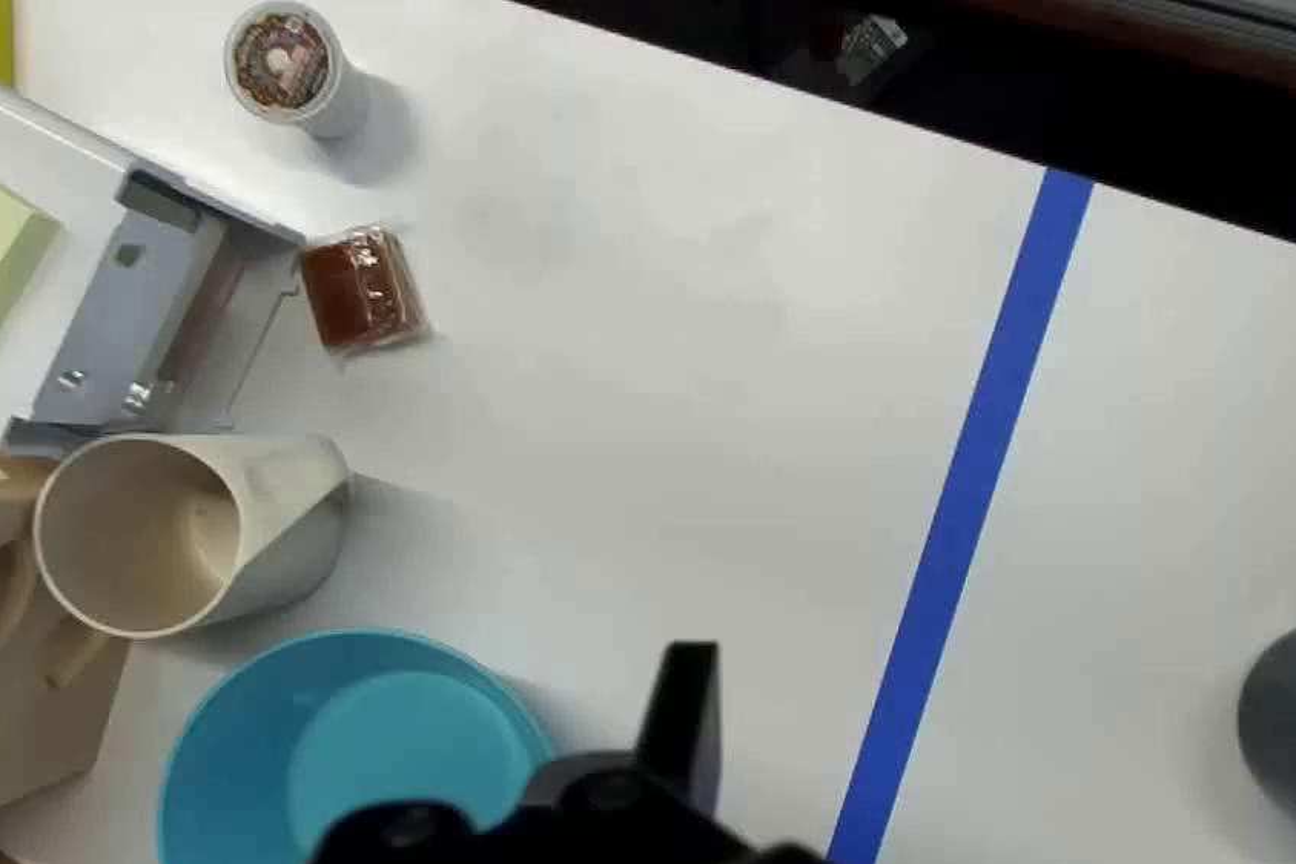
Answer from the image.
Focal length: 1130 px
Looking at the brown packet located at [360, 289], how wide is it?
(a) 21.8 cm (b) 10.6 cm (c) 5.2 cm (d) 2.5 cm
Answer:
(c)
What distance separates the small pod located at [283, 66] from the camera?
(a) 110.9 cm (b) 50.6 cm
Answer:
(b)
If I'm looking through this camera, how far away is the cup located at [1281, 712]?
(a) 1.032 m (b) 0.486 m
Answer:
(b)
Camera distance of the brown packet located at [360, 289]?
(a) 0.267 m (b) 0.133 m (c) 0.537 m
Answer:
(c)
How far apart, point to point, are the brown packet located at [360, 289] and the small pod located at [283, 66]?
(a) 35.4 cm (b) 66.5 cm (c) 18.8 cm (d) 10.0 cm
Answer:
(d)
